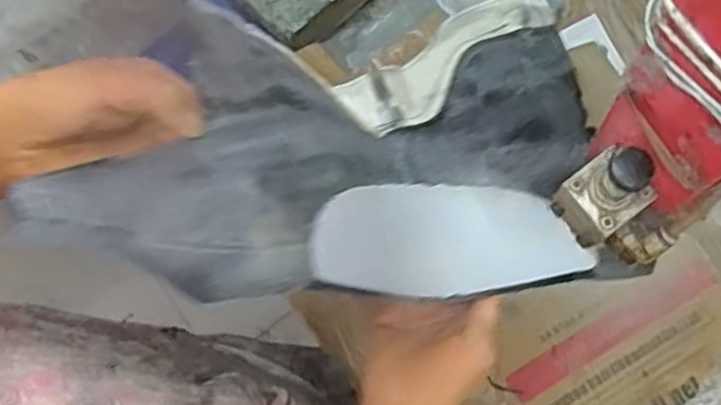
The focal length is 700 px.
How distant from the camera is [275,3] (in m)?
0.679

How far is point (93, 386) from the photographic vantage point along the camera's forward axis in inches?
12.20

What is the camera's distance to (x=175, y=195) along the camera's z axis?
347 millimetres

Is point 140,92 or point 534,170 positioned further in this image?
point 534,170

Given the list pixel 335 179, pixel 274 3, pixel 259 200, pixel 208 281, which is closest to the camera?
pixel 208 281

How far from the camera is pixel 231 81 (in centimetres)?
40.1

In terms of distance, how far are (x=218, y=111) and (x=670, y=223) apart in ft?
0.795

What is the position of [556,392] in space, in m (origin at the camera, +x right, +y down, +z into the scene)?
(0.176, 0.171, 0.616)

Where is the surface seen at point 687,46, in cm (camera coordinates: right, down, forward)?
(10.4, -5.0, 20.9)

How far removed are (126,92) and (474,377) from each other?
0.244 metres

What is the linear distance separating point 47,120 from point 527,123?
0.284m

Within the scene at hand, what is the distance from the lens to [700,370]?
588 millimetres

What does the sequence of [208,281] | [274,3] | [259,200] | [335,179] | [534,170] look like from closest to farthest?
[208,281]
[259,200]
[335,179]
[534,170]
[274,3]

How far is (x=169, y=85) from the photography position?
1.191ft

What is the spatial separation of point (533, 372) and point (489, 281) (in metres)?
0.227

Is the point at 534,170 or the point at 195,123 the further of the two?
the point at 534,170

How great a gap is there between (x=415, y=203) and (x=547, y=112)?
0.405ft

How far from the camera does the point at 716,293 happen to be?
594 mm

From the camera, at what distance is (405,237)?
418 mm

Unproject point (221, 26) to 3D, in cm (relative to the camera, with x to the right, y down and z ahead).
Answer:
(-7.9, -10.4, 42.9)

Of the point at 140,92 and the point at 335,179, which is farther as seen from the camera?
the point at 335,179

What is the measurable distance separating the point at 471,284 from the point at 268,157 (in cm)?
14.6

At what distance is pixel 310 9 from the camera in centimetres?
67.0
